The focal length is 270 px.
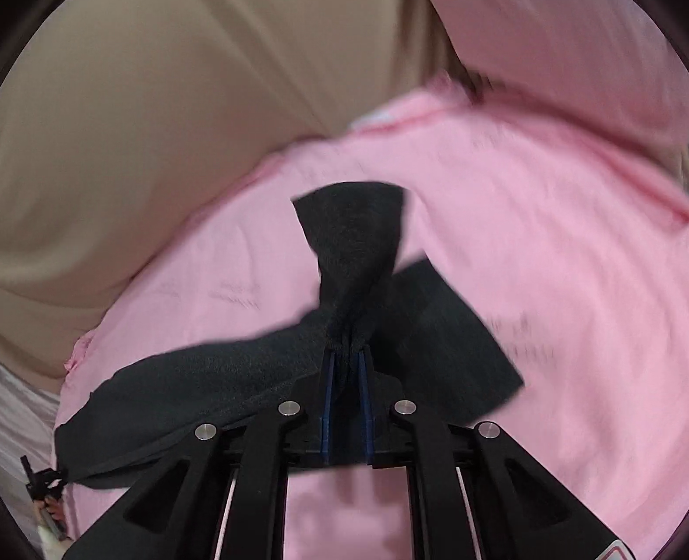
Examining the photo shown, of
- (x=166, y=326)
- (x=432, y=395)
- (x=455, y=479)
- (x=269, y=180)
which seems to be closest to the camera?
(x=455, y=479)

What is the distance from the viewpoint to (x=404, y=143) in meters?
0.301

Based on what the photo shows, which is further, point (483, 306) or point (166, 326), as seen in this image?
point (166, 326)

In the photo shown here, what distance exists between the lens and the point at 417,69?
1.092 ft

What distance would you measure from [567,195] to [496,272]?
100mm

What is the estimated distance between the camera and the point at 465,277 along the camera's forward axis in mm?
158

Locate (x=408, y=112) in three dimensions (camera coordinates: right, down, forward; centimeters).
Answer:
(8.8, -23.6, 31.9)

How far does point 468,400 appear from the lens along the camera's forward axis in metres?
0.117

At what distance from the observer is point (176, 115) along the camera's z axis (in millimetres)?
322

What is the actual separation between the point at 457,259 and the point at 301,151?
0.334 metres

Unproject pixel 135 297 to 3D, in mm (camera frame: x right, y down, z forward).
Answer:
(-441, 32, 444)

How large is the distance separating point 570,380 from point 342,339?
12.3cm

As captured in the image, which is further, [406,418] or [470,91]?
[470,91]

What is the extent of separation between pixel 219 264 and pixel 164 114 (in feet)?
0.997

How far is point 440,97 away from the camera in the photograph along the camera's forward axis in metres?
0.308

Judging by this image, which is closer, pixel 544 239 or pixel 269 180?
pixel 544 239

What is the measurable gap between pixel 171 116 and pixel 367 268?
441 millimetres

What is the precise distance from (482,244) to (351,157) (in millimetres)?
227

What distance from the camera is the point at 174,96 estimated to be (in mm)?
301

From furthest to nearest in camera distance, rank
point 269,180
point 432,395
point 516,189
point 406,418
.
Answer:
point 269,180 > point 516,189 > point 432,395 > point 406,418

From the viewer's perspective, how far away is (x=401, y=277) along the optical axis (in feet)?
0.566

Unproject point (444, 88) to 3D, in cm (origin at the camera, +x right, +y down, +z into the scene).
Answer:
(14.8, -28.9, 31.0)

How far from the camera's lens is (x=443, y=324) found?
0.476 ft
